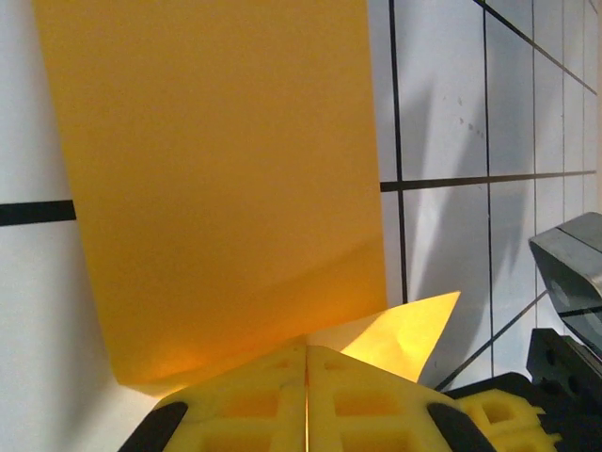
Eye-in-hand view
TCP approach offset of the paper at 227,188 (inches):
0.8
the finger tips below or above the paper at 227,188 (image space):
below
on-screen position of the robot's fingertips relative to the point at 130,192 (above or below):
below
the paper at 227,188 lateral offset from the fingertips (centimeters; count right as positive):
-2.0
